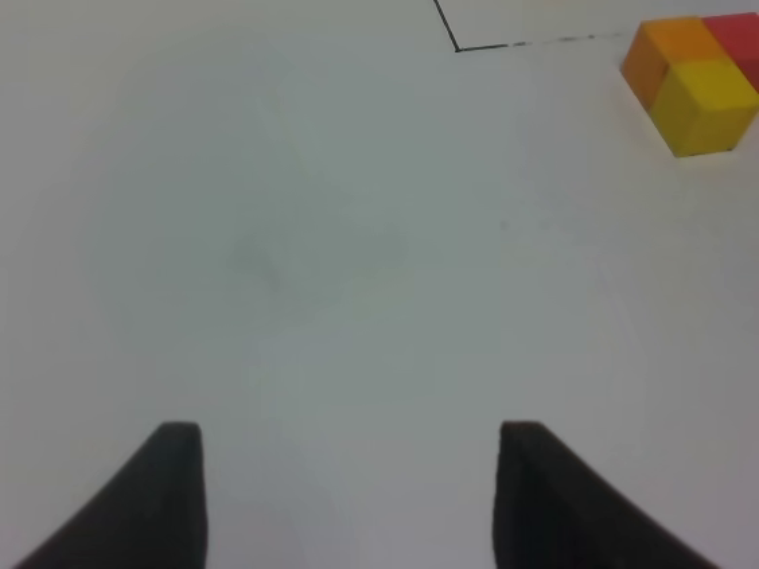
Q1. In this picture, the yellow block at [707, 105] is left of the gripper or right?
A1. For alignment with the yellow block at [707, 105], the direction of travel is right.

